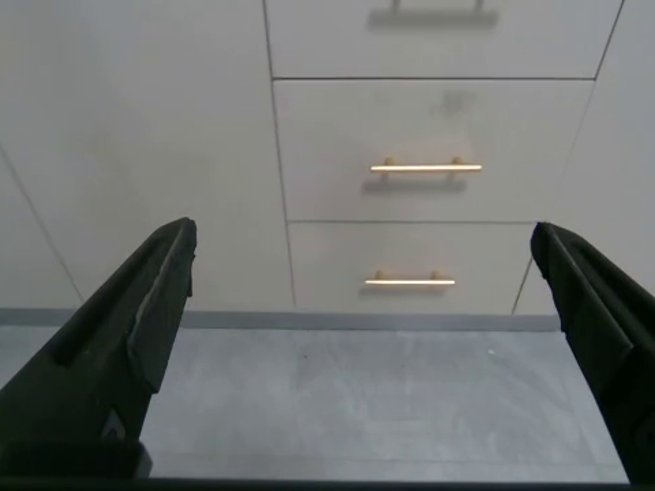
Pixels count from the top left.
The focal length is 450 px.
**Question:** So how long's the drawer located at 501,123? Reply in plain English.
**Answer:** close to 432 mm

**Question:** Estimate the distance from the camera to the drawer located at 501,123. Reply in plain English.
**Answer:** Close to 642 mm.

